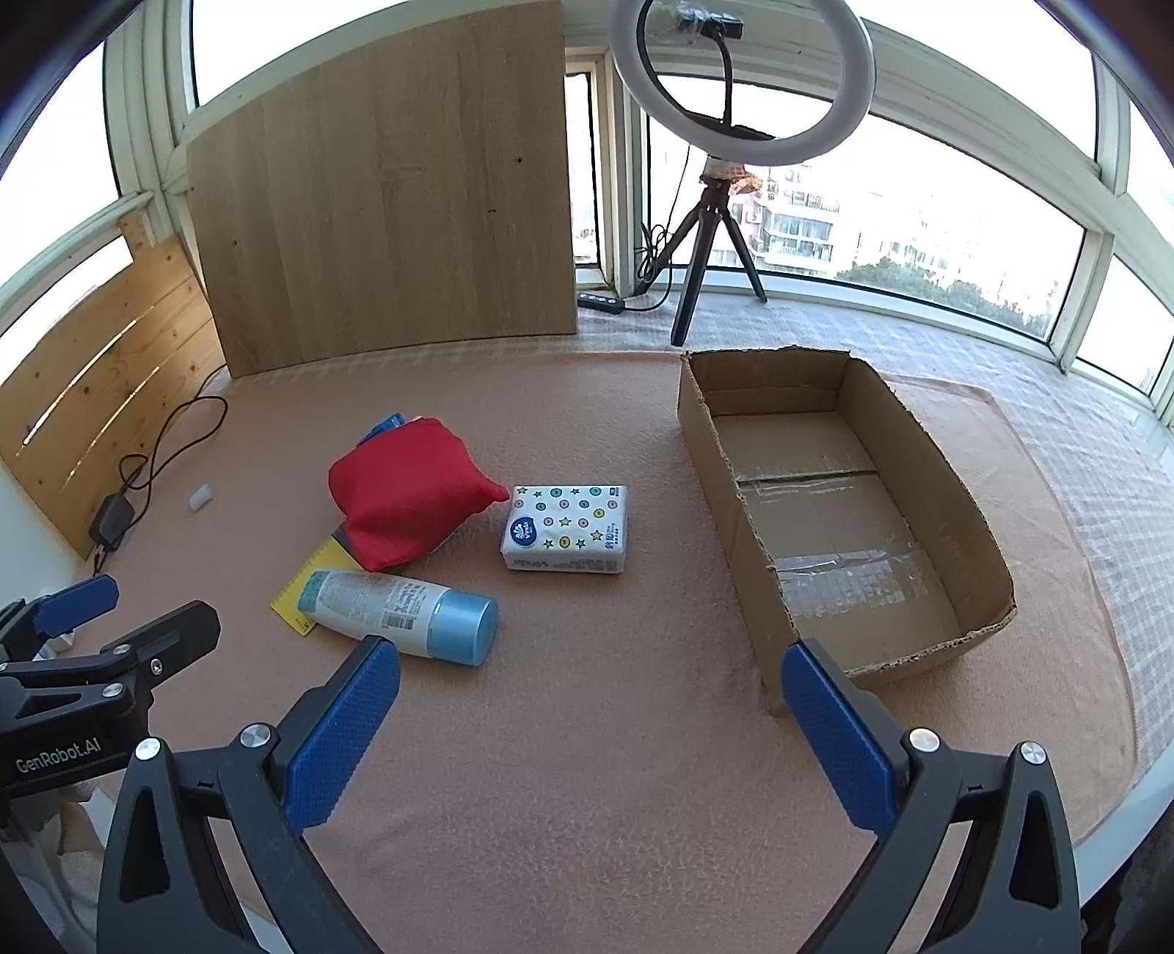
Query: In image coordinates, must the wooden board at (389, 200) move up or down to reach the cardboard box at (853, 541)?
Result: Down
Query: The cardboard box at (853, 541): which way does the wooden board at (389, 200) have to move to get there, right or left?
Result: Right
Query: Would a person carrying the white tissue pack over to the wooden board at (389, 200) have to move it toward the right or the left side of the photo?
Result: Left
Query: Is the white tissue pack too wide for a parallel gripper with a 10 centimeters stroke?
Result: No
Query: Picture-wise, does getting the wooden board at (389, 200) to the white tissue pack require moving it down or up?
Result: Down
